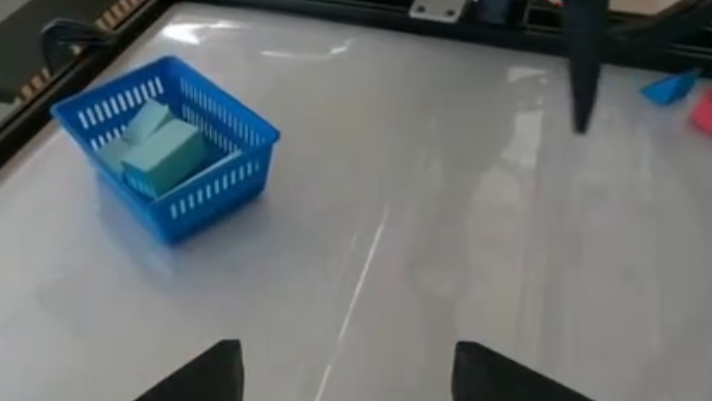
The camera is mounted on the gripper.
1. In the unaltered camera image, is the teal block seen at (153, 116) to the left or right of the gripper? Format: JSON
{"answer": "left"}
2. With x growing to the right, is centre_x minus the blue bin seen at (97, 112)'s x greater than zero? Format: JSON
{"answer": "yes"}
